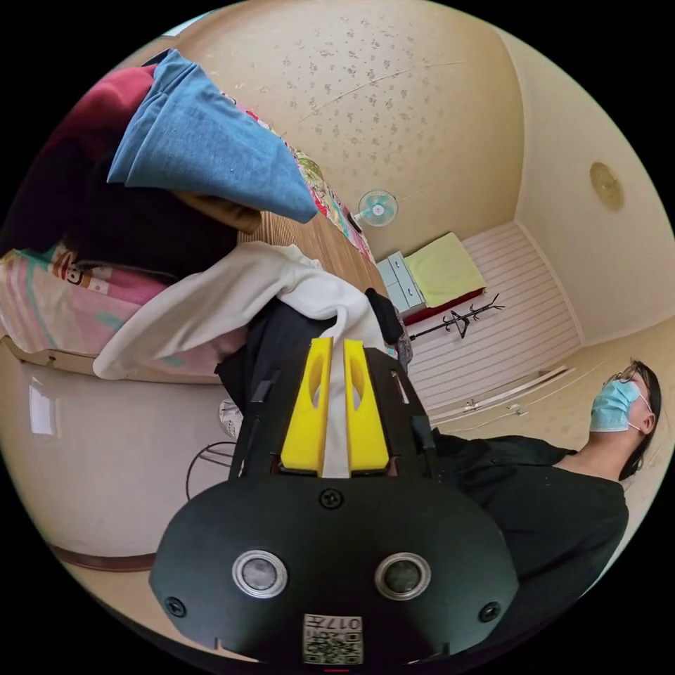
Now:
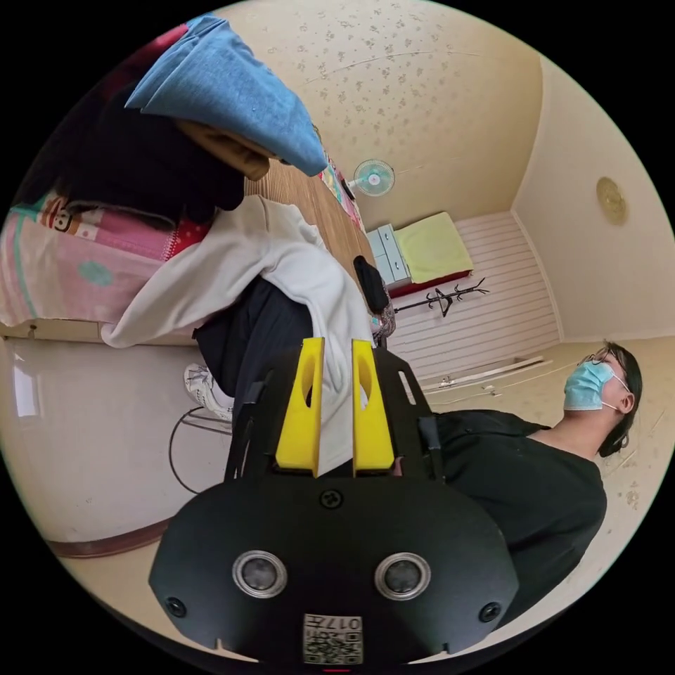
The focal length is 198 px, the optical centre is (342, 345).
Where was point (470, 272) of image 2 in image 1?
[483, 290]
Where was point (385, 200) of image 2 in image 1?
[392, 229]
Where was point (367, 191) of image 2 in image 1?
[373, 222]
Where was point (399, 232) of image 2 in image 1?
[408, 258]
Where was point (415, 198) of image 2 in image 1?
[420, 223]
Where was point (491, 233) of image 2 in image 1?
[499, 247]
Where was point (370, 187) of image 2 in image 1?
[375, 218]
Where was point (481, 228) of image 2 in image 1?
[488, 243]
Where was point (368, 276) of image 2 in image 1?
[380, 307]
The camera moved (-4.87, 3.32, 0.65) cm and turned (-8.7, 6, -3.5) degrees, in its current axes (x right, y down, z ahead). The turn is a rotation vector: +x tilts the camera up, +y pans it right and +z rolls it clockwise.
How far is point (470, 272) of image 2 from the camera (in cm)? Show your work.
In image 1: (483, 290)
Lens distortion: too large to triangulate
Estimated depth: about 383.2 cm
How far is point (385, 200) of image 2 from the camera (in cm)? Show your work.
In image 1: (392, 229)
Lens distortion: too large to triangulate
Estimated depth: about 324.7 cm
